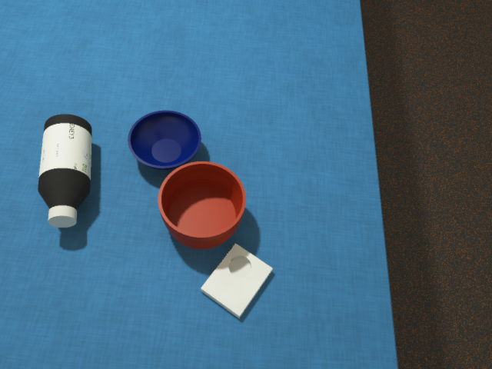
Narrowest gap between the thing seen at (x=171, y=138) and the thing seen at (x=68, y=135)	5 cm
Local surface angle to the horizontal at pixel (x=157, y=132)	38 deg
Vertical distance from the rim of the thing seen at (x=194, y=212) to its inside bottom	5 cm
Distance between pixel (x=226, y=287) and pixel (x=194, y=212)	11 cm
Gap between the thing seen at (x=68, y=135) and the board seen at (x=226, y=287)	16 cm
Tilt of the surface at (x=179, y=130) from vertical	48 deg
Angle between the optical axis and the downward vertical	32 deg
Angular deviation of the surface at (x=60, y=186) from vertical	59 deg
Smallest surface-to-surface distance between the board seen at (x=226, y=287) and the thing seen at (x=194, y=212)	1 cm
